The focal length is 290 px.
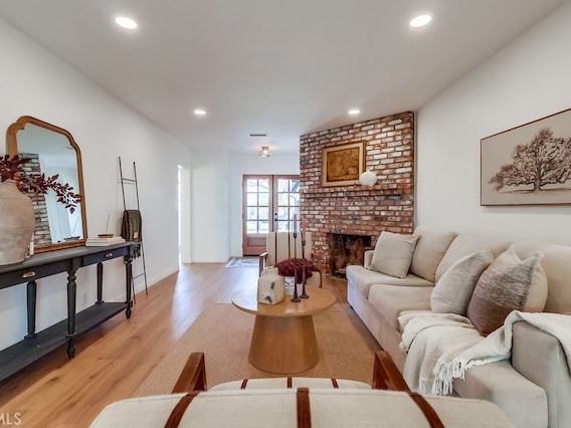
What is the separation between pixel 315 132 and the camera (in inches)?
192

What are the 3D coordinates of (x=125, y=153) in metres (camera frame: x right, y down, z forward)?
(-2.02, -0.76, 3.60)

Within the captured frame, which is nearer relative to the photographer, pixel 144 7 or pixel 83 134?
pixel 144 7

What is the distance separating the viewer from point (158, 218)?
456cm

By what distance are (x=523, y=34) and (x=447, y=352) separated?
2376mm

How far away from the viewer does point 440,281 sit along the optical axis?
1.91m

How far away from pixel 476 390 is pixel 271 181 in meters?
6.16

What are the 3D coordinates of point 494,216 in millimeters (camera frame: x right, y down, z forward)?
(1807, 22, 2533)

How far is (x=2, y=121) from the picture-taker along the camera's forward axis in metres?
2.03

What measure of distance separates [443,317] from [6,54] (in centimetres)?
345

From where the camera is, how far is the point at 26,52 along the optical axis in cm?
220

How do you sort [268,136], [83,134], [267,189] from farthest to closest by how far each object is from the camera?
[267,189] > [268,136] > [83,134]

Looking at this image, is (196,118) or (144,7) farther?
(196,118)

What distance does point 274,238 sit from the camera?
3793 mm

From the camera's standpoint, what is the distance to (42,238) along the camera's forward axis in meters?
2.31

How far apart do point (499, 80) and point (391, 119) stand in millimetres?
1626

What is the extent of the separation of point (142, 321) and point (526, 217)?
3550 mm

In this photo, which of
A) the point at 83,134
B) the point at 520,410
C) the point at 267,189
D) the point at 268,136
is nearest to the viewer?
the point at 520,410

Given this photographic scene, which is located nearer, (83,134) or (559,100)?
(559,100)

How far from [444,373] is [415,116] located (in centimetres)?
348

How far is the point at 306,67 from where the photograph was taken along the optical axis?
2648 millimetres

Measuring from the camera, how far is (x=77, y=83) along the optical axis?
275 centimetres

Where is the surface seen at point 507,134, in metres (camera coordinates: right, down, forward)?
(1.76, -0.64, 2.33)
